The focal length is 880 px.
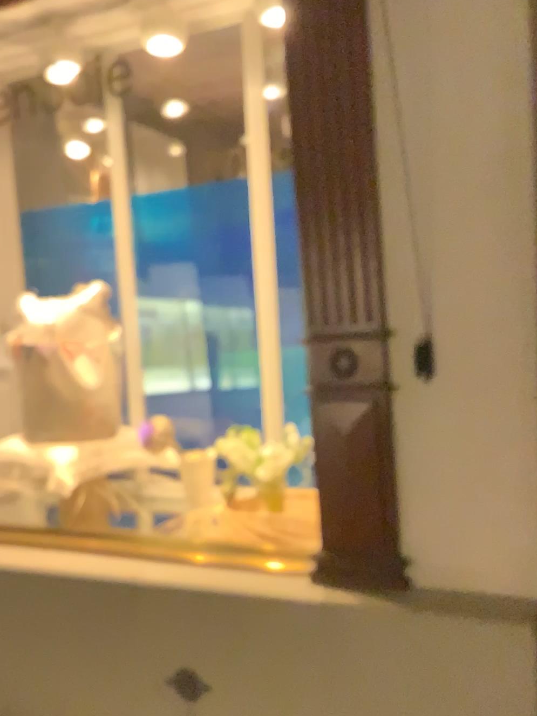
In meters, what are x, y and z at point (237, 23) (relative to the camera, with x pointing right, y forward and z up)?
(-0.12, 3.37, 1.25)

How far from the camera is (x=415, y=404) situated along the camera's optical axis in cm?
244

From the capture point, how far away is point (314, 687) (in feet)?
8.17

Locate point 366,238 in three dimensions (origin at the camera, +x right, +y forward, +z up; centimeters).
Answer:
(27, 247, 33)

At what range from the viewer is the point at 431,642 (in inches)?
90.2

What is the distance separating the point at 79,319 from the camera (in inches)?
146

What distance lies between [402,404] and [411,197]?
566 mm

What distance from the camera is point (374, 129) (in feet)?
8.01

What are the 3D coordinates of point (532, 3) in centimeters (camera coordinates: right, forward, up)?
(71, 239, 95)

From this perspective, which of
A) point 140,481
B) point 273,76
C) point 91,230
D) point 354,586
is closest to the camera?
point 354,586

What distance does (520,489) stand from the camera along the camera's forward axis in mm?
2288

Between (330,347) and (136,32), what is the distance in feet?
5.81

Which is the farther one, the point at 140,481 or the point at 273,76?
the point at 140,481

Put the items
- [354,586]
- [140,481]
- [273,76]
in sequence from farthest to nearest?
[140,481]
[273,76]
[354,586]

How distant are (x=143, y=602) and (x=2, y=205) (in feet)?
7.84

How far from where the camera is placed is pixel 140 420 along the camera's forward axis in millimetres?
4047

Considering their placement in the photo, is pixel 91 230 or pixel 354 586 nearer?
pixel 354 586

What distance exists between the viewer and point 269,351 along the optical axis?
12.0ft

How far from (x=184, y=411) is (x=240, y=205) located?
94 cm

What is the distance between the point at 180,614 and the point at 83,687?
53 centimetres

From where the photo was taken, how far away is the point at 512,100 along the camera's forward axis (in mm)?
2237

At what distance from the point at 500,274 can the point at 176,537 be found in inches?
61.5

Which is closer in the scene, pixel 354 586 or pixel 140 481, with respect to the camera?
pixel 354 586
